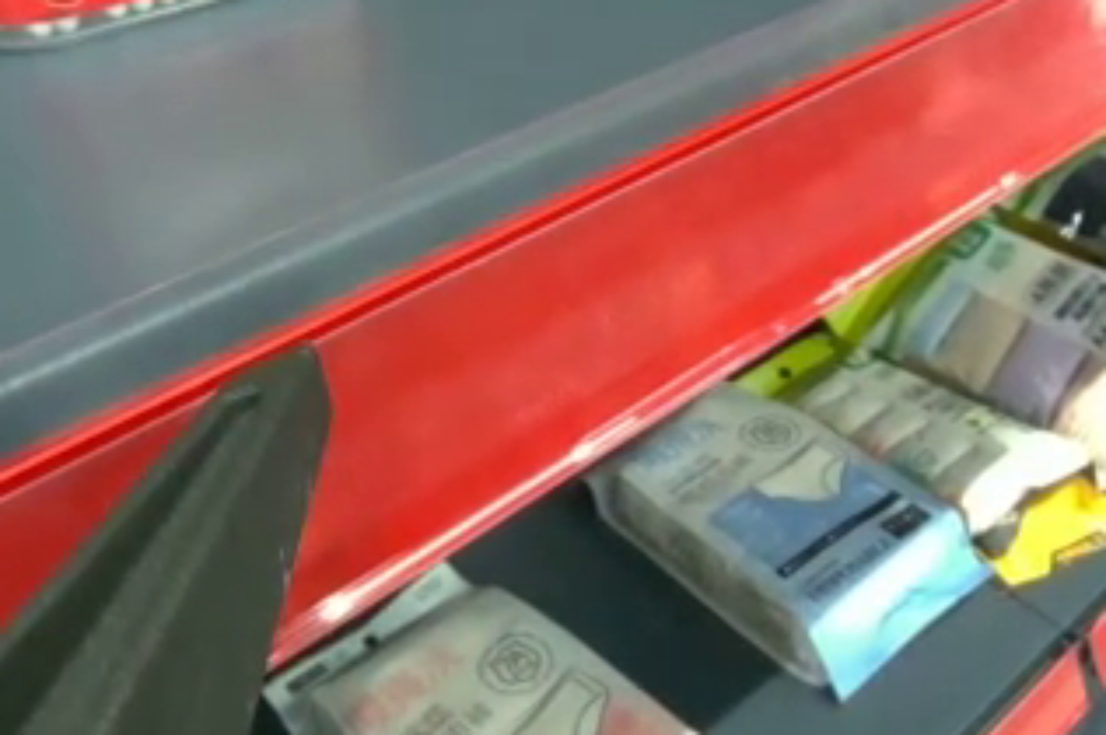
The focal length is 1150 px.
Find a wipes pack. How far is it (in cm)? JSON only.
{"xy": [820, 551], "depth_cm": 61.0}
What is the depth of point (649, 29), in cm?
21.1
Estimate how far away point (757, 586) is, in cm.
59.6
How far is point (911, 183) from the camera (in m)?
0.229
